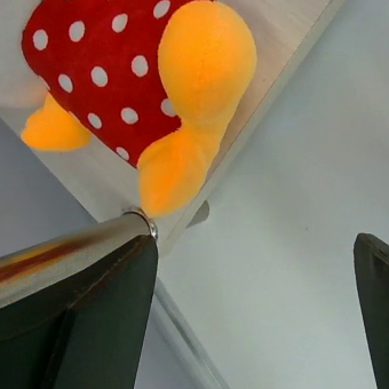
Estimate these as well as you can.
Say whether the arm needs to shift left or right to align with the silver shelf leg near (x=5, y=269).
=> left
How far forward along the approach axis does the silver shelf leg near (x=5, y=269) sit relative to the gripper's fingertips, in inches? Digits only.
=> 0.6
